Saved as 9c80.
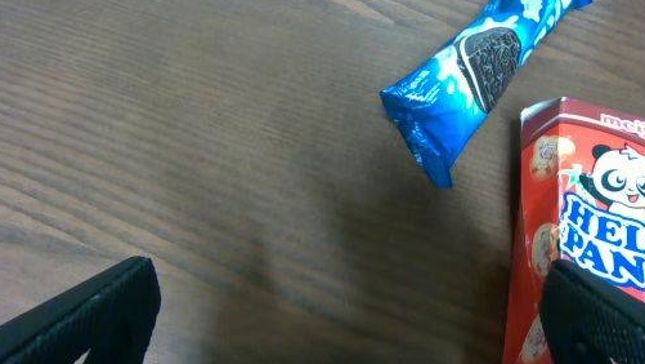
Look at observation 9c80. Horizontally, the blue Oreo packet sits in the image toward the right.
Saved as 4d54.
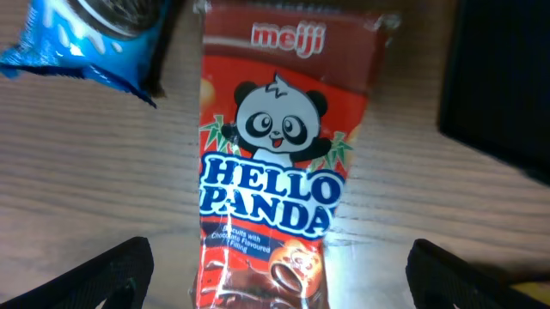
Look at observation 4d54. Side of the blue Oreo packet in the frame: left.
